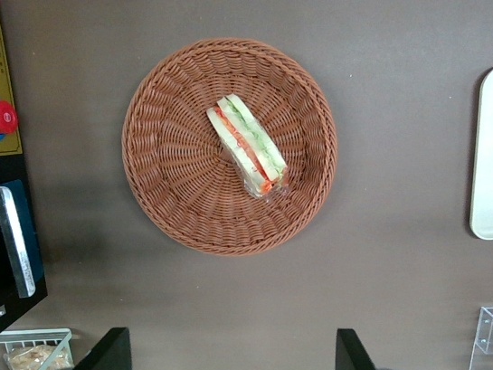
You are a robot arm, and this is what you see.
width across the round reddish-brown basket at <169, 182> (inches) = 11.4
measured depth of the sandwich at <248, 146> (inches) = 17.0
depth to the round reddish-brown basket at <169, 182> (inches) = 20.9
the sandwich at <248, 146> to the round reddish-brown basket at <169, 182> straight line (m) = 0.161
